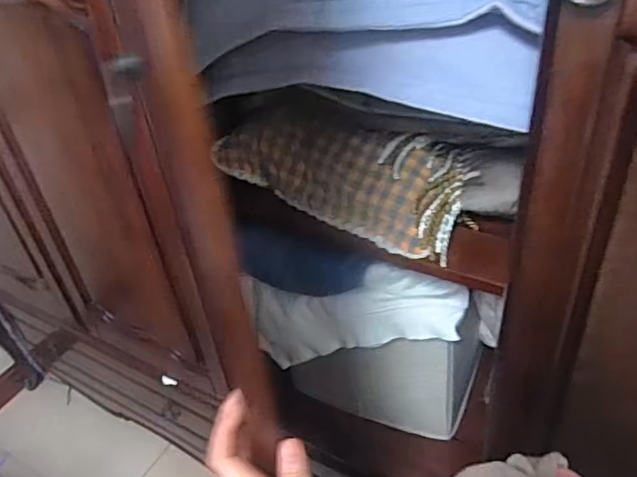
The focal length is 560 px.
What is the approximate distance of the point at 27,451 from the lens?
1.554 m

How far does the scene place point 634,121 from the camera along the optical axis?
390mm

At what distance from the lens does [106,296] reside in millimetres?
1060

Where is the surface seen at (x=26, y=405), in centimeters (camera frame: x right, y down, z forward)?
(-81.5, 46.5, 157.1)

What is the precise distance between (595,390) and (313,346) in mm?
367

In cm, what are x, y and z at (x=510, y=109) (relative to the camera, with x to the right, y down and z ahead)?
(16.9, -11.3, 49.5)

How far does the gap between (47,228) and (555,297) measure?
0.833 m

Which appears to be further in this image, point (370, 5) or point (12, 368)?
point (12, 368)

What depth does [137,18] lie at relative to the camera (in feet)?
2.492

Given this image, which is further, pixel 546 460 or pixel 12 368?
pixel 12 368

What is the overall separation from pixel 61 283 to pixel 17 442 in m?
0.730

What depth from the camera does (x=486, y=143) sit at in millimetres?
629

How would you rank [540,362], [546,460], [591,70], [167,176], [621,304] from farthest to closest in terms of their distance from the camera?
[167,176] > [540,362] > [621,304] > [546,460] > [591,70]

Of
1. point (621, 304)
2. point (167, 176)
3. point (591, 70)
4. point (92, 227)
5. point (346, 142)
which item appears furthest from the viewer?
point (92, 227)

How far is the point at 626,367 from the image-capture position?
1.743 feet

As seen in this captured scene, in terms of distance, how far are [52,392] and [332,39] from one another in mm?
1436

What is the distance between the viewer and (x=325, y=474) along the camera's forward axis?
1044 millimetres

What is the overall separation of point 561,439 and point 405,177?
338 mm

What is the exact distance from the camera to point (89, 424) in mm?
1591

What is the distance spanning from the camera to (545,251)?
482 millimetres

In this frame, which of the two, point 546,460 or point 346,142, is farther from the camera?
point 346,142

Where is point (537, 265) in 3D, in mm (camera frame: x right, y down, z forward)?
(192, 24, 495)

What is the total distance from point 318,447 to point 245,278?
41.1cm
